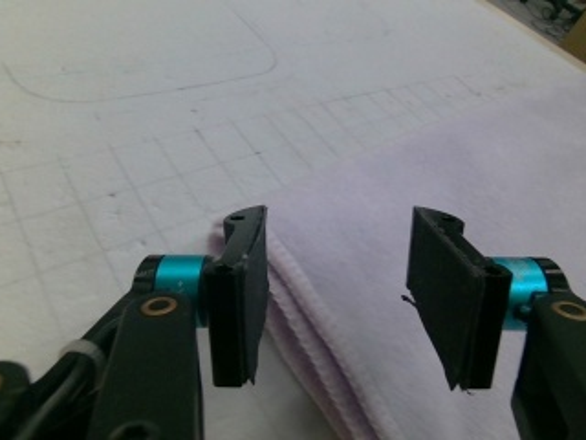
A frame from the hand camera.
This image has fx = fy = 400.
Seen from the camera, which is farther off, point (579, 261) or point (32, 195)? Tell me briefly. Probably point (579, 261).
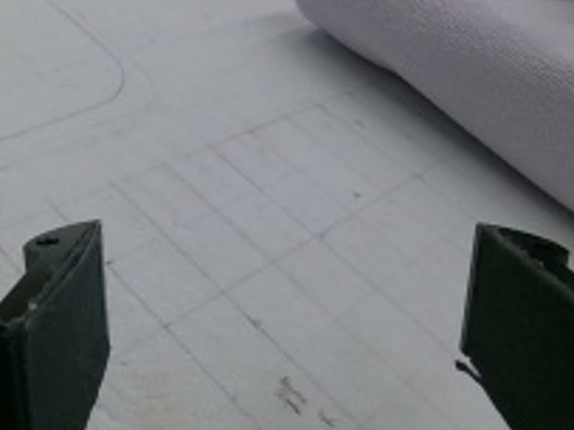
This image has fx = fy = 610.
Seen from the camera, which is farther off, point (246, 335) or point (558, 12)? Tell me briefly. Probably point (558, 12).
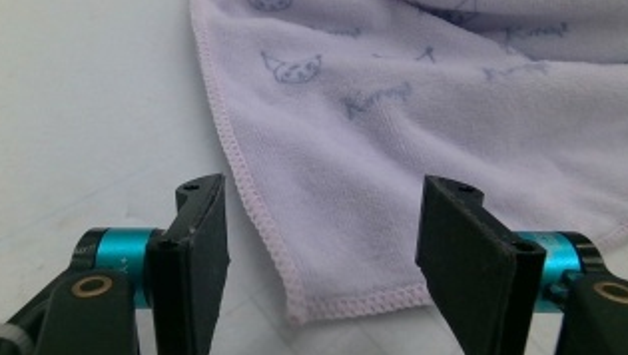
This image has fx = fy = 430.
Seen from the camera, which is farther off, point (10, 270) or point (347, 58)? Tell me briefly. Probably point (347, 58).
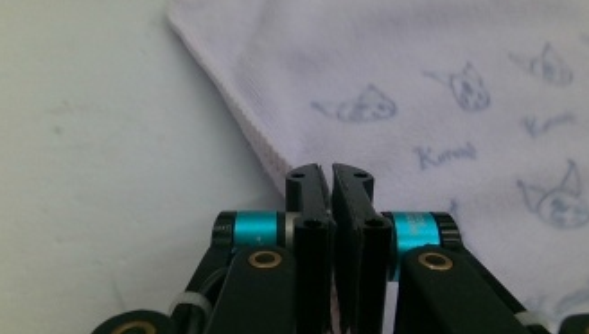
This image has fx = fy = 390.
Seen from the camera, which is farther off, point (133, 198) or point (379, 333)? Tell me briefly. Probably point (133, 198).
